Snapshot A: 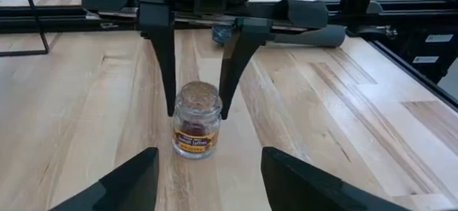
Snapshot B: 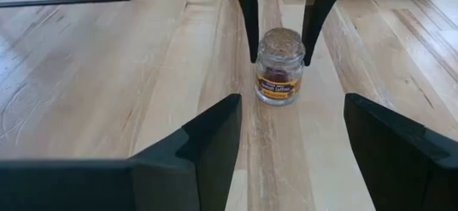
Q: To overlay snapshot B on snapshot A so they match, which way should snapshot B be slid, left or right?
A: Left
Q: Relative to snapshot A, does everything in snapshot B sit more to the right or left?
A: Right
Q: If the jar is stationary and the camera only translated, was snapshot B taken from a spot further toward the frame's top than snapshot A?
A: No
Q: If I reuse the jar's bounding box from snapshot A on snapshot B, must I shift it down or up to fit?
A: Up
